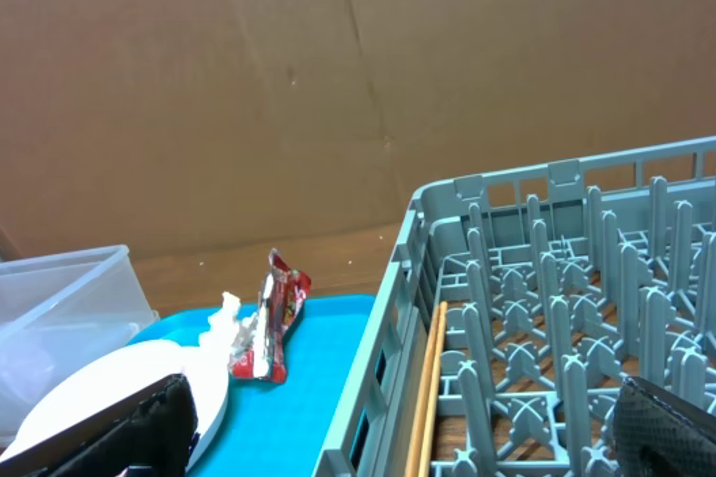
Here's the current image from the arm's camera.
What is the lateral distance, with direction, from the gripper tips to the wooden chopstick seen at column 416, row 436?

0.3 in right

